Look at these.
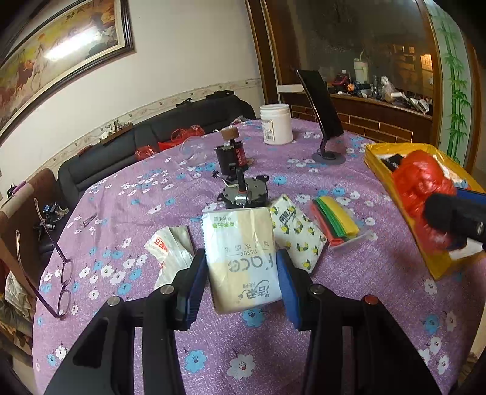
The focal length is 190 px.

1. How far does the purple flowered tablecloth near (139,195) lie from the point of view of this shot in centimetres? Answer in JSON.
{"answer_cm": 39.2}
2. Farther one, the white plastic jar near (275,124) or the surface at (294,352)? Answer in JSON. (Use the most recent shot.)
{"answer": "white plastic jar near (275,124)"}
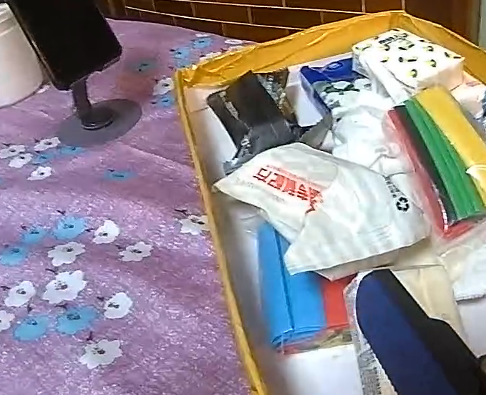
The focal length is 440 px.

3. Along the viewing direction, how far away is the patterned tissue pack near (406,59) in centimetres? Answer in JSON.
{"answer_cm": 28.2}
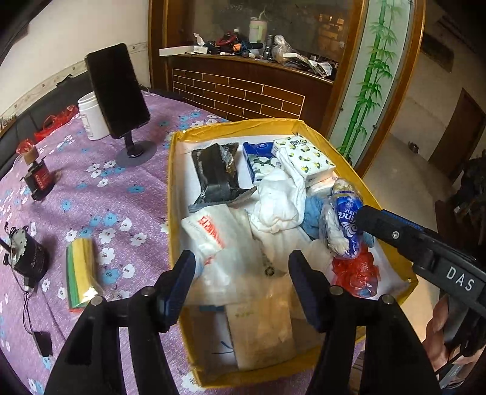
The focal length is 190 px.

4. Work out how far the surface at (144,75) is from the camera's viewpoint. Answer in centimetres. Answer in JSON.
{"answer_cm": 125.1}
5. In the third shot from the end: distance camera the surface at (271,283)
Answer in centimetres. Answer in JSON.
{"answer_cm": 10.5}
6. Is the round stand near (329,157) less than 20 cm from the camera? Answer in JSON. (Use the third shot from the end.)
{"answer": false}
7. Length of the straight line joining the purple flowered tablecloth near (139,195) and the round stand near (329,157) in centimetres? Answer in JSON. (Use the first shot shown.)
{"answer_cm": 44.4}
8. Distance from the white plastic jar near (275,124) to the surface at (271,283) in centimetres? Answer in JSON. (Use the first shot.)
{"answer_cm": 44.0}
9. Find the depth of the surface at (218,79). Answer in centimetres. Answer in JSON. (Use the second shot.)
{"answer_cm": 36.8}
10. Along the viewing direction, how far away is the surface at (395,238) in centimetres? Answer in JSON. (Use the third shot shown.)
{"answer_cm": 9.2}
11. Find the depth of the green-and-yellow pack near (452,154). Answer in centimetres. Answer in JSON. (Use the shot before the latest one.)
{"answer_cm": 21.8}
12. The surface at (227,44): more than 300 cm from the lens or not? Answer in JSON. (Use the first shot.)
{"answer": false}
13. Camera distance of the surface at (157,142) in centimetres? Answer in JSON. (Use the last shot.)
{"answer_cm": 31.3}
